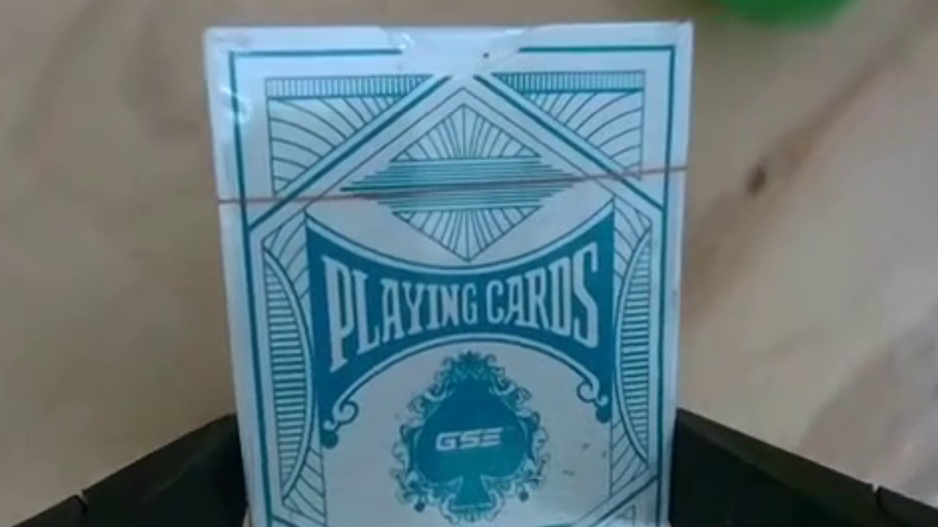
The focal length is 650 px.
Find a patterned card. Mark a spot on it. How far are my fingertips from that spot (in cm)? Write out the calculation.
Where the fingertips would meet: at (442, 431), depth ≈ 11.0 cm
Patterned card: at (454, 160), depth ≈ 7.9 cm
Ahead = object depth − fingertip depth = 7.9 − 11.0 = -3.1 cm
Right of the fingertips ≈ -0.1 cm
Down from the fingertips ≈ -3.8 cm
Distance = √(ahead² + right² + down²) = √((-3.1)² + (-0.1)² + (-3.8)²) = 4.9 cm
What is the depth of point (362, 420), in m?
0.085
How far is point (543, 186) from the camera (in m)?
0.081
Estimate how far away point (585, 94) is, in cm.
7.9
